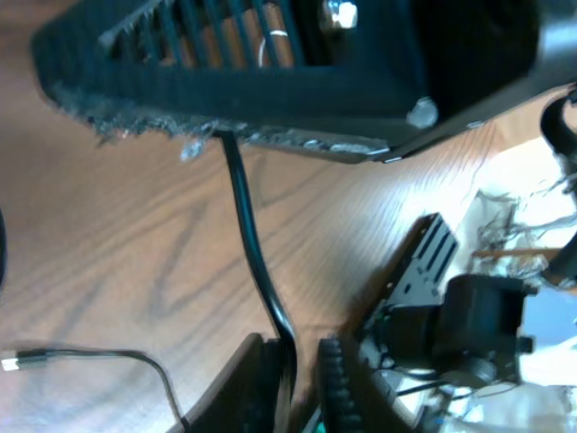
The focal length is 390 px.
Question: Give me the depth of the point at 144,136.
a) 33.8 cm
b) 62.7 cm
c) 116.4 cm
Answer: a

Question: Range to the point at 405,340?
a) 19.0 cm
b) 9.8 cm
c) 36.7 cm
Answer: c

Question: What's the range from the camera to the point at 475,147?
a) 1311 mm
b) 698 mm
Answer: b

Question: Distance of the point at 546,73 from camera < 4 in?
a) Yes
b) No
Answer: a

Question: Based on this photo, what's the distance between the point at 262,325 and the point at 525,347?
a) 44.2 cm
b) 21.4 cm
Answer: b

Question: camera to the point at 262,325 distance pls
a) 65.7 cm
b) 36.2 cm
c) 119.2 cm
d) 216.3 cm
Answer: b

